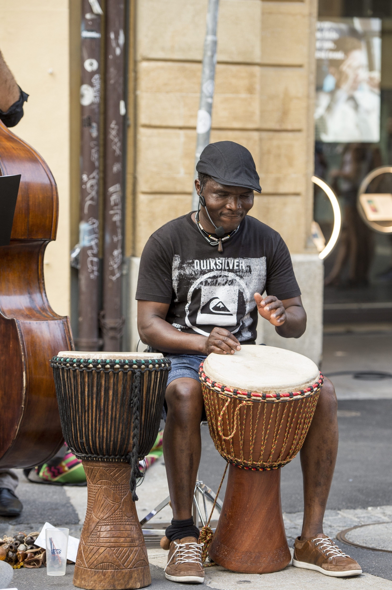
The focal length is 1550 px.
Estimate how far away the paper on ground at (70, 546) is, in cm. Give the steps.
Endpoints: (39, 533), (77, 553)
Real size ≈ 14.7 cm
Apparent size = √((77 − 39)² + (553 − 533)²) = 43 px
Distance = focal length × real size / apparent size = 1550 × 14.7 / 43 = 529.9 cm
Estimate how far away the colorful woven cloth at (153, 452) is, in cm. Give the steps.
Endpoints: (163, 432), (139, 469)
Real size ≈ 22.4 cm
Apparent size = √((163 − 139)² + (469 − 432)²) = 44 px
Distance = focal length × real size / apparent size = 1550 × 22.4 / 44 = 789.1 cm
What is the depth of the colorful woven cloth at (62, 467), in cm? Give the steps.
Endpoints: (35, 468), (85, 482)
Real size ≈ 24.4 cm
Apparent size = √((85 − 35)² + (482 − 468)²) = 52 px
Distance = focal length × real size / apparent size = 1550 × 24.4 / 52 = 727.3 cm
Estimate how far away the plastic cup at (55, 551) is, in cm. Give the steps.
Endpoints: (57, 527), (57, 576)
Real size ≈ 16.0 cm
Apparent size = 576 − 527 = 49 px
Distance = focal length × real size / apparent size = 1550 × 16.0 / 49 = 506.1 cm
